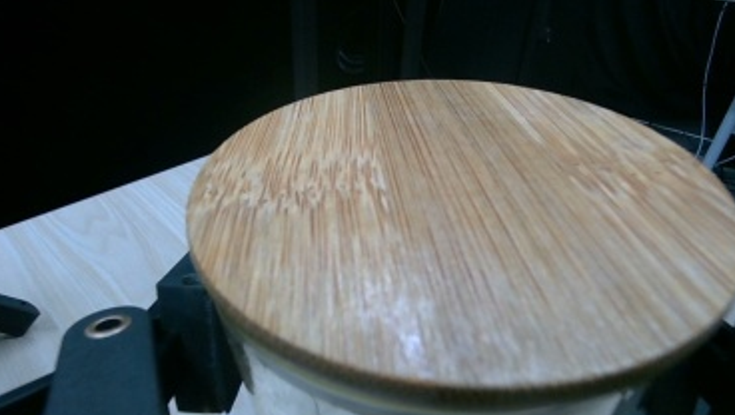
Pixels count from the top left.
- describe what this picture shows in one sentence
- A close-up of a jar with a round bamboo lid between black gripper parts, with a light wood-grain tabletop and a dark background behind it.
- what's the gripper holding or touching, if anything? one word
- Jar
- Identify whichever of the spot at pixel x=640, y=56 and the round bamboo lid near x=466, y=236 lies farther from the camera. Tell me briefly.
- It's the spot at pixel x=640, y=56.
